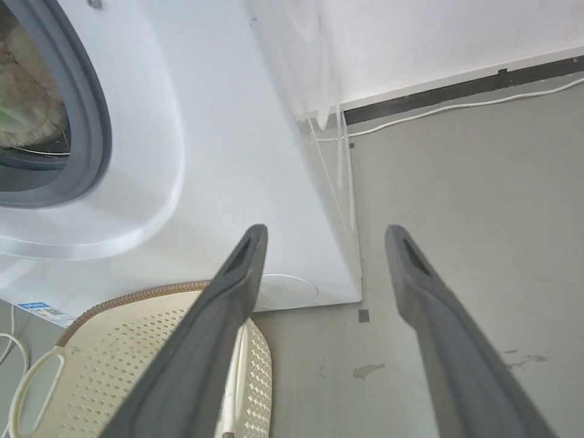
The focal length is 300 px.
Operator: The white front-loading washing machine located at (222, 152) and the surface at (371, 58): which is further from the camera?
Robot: surface at (371, 58)
